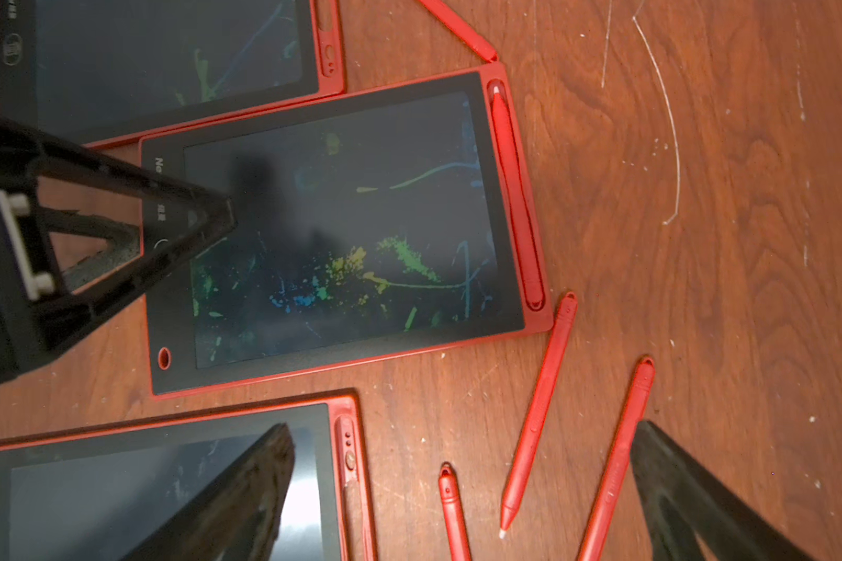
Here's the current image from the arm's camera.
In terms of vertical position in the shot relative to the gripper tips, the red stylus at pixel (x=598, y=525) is further down.
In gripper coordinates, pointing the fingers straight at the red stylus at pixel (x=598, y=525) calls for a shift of 6.3cm to the right and 10.1cm down.
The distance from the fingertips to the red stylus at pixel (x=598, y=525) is 12.4cm.
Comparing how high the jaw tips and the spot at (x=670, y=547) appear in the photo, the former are higher.
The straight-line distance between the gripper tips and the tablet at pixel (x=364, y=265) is 12.0cm.
